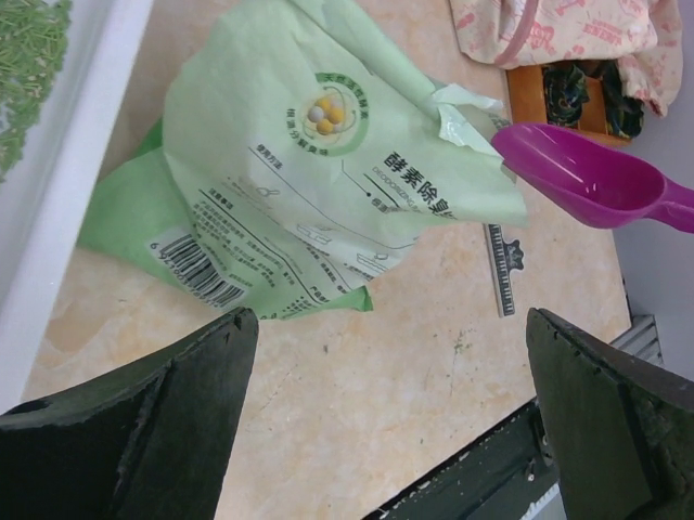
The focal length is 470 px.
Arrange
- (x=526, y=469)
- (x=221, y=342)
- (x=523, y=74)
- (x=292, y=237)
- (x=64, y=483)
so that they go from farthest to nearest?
(x=523, y=74), (x=526, y=469), (x=292, y=237), (x=221, y=342), (x=64, y=483)

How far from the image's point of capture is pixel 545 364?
0.410 ft

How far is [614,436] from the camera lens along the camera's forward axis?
0.086 metres

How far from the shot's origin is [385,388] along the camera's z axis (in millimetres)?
471

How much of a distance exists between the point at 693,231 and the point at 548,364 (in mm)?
261

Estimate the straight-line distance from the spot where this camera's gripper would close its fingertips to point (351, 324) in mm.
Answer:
311

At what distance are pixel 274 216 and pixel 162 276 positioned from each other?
105mm

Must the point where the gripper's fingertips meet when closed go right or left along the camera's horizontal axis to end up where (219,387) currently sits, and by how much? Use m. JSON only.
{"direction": "left", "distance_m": 0.046}

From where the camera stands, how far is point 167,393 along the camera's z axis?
0.306ft

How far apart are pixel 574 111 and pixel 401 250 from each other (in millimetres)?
461

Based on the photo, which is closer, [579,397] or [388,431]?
[579,397]

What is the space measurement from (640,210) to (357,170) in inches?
7.48

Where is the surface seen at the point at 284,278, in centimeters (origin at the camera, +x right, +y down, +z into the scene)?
(-4.3, 1.3, 33.2)

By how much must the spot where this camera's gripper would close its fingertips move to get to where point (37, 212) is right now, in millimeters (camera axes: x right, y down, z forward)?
(-142, -39, 57)

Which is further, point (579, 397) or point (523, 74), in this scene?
point (523, 74)

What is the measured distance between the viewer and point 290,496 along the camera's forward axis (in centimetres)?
40.5

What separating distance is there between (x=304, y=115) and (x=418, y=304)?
29.2cm

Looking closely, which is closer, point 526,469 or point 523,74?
point 526,469

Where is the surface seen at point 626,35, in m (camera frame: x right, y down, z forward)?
(0.356, -0.287, 0.562)

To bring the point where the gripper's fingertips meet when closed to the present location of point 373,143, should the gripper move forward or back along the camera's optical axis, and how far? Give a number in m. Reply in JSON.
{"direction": "forward", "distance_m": 0.129}

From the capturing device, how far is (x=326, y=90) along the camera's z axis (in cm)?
26.0

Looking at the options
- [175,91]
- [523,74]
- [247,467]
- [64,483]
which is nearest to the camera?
[64,483]

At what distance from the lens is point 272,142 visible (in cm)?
26.3

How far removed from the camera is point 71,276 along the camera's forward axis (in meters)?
0.335

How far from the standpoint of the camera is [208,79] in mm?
251

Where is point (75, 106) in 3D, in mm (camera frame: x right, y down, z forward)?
(-119, -68, 216)

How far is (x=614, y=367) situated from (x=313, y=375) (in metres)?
0.358
